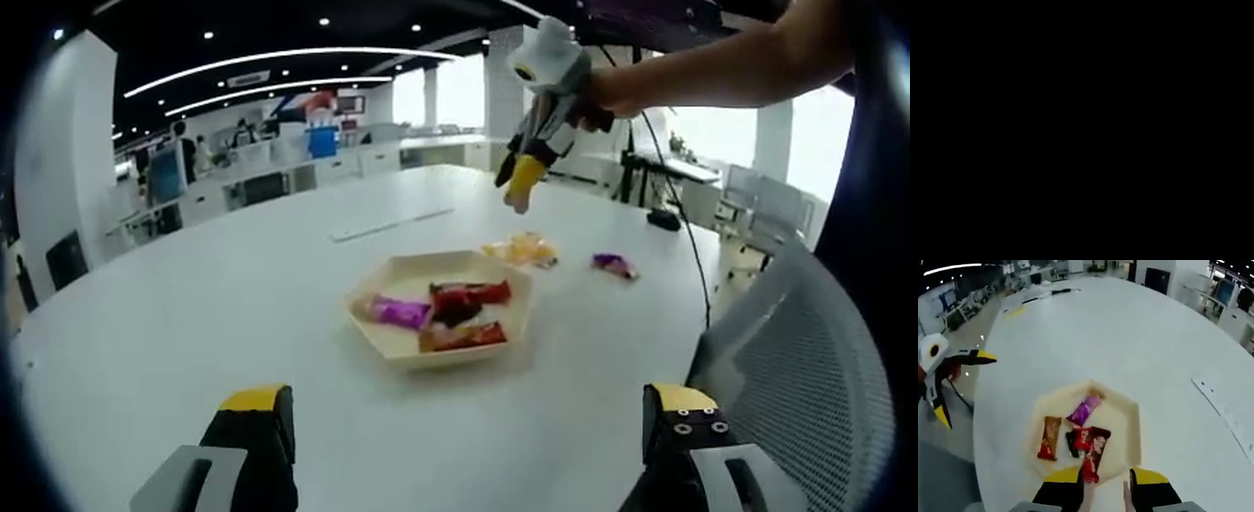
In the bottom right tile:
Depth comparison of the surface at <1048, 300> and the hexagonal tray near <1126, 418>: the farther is the surface at <1048, 300>.
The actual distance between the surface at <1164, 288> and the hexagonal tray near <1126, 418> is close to 2.762 m.
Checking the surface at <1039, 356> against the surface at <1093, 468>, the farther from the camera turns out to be the surface at <1039, 356>.
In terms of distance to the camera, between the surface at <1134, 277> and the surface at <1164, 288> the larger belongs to the surface at <1134, 277>.
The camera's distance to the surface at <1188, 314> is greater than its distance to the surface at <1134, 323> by 0.121 m.
